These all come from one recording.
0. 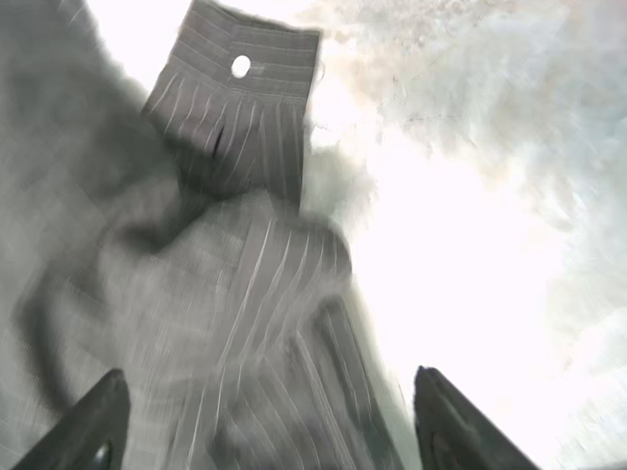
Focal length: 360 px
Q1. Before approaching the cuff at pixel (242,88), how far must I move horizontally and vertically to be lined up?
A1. left 1.5 cm / up 2.7 cm

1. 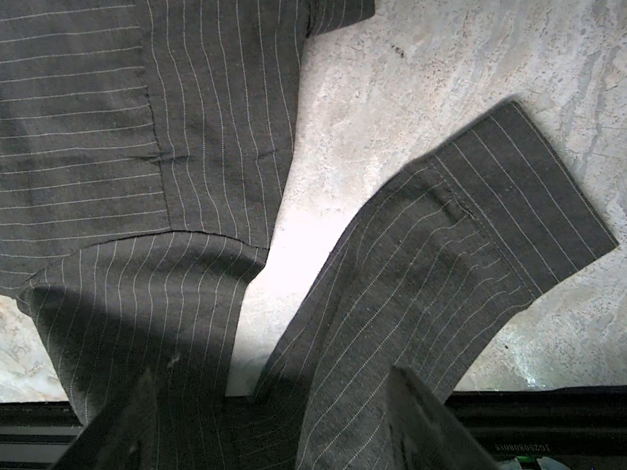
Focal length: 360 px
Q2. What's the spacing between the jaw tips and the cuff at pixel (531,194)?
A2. 19.3 cm

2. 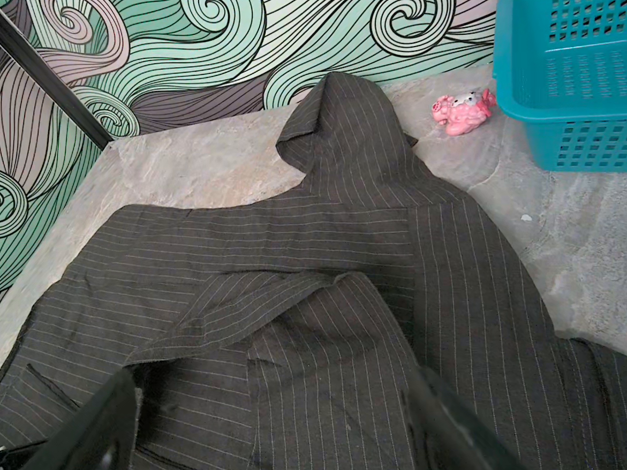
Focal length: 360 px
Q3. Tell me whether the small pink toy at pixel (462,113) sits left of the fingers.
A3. nope

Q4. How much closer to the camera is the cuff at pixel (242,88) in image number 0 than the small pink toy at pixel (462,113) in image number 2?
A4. 16.9 cm

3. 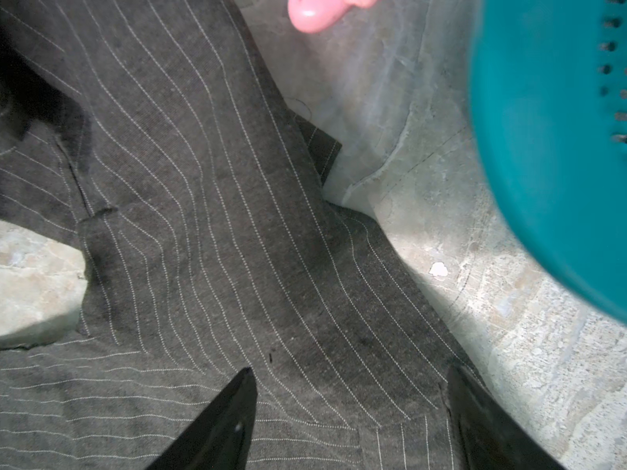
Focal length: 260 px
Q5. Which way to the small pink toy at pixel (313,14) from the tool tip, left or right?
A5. left

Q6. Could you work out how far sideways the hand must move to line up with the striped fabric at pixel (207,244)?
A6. left 6.8 cm

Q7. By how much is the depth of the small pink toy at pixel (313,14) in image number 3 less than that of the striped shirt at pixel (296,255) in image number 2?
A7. 33.2 cm

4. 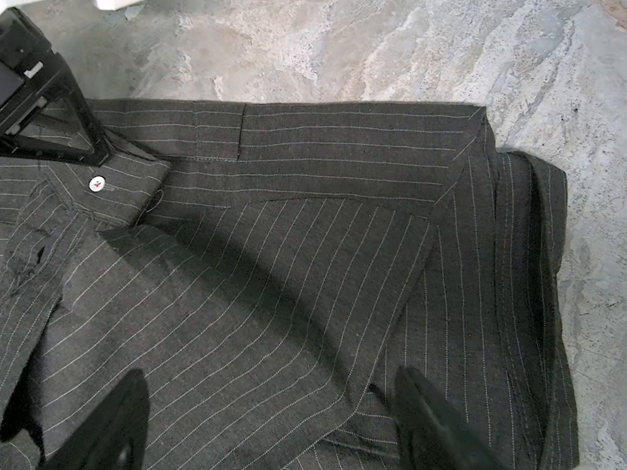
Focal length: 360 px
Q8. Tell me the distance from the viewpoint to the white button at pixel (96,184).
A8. 27.7 cm

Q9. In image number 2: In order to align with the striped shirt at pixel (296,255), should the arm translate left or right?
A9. right

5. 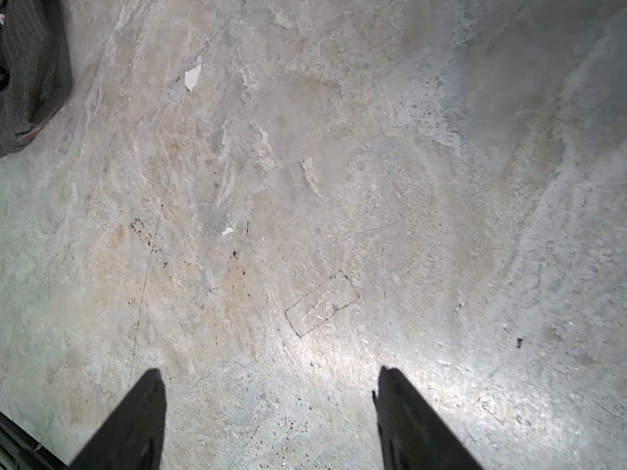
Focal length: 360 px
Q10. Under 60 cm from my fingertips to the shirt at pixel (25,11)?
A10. yep

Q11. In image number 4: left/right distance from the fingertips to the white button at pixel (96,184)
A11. left 12.9 cm

